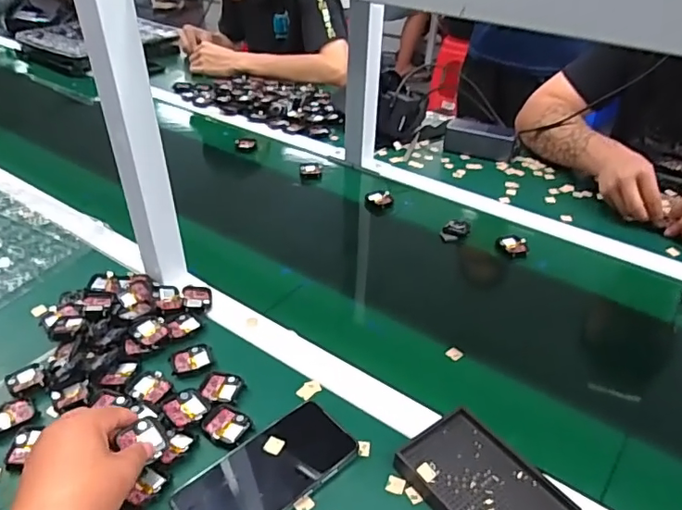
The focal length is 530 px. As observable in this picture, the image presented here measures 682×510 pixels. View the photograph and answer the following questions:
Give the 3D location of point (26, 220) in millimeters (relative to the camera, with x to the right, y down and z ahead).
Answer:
(-483, -52, 813)

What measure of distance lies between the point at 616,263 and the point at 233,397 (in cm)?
53.0

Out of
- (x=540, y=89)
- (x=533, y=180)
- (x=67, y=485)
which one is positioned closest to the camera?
(x=67, y=485)

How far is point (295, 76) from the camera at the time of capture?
138.2 centimetres

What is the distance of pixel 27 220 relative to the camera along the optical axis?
816 millimetres

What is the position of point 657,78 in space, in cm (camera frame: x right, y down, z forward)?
(55.2, -30.7, 96.2)

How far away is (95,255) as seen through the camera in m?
0.738

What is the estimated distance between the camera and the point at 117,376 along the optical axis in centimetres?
56.0

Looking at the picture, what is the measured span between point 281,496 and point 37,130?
2.132 m

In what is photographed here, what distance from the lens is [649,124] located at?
101.5cm

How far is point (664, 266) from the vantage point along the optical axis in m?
0.770

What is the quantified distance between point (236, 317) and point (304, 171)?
405 mm

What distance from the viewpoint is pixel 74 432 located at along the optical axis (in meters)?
0.392

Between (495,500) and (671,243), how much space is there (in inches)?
21.80

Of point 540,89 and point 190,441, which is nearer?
point 190,441

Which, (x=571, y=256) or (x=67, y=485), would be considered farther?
(x=571, y=256)

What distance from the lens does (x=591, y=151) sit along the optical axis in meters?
0.906

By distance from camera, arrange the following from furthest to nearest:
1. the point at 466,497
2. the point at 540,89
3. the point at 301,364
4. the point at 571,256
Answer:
the point at 540,89
the point at 571,256
the point at 301,364
the point at 466,497

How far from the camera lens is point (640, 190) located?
825mm

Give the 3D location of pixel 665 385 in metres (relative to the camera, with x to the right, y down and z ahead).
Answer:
(0.595, 0.241, 0.969)

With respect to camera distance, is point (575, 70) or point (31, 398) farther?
point (575, 70)

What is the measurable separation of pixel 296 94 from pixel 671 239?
31.81 inches

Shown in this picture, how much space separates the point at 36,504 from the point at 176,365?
0.232 meters
